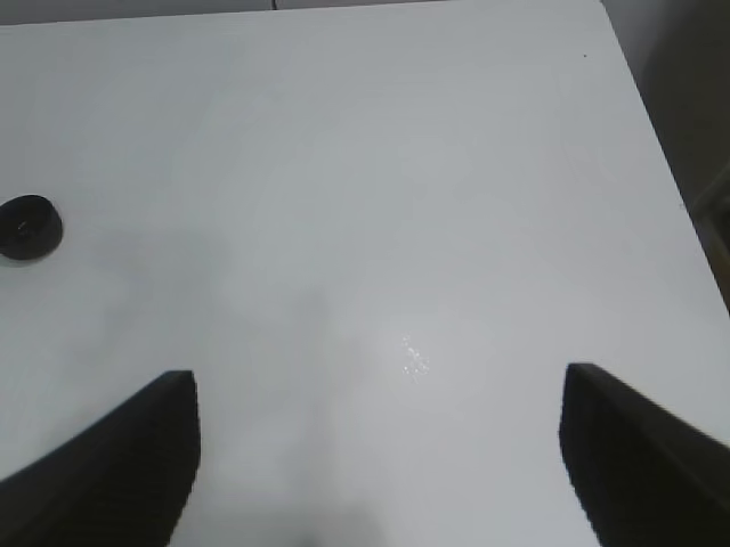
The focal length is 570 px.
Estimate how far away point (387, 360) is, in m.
0.38
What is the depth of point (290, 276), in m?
0.41
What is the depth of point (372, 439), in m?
0.35
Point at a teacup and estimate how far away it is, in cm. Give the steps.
Location: (29, 226)
Opposite edges: (31, 195), (31, 261)
Span in pixels = 261 - 195 = 66 px
Actual span: about 4.9 cm
Depth = focal length * actual span / span in pixels = 570 * 4.9 / 66 = 42.3 cm
